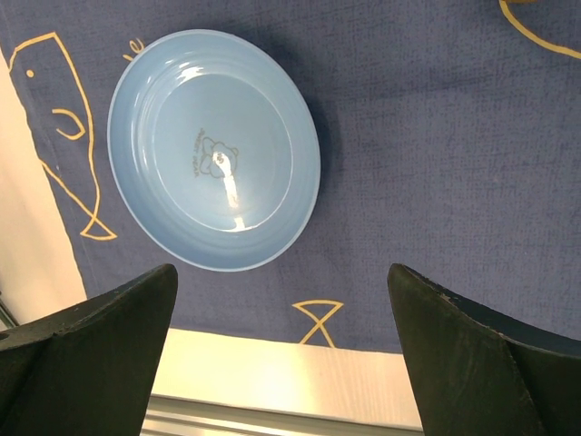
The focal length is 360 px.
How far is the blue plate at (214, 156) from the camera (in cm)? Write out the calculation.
Actual size ≈ 19.6 cm
Opposite edges: (158, 40), (269, 261)
Apparent size = √((269 − 158)² + (261 − 40)²) = 247 px
Depth = focal length × actual size ÷ apparent size = 360 × 19.6 ÷ 247 = 28.6 cm
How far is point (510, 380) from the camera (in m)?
0.069
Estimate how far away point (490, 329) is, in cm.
8.0
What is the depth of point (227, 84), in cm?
28.7
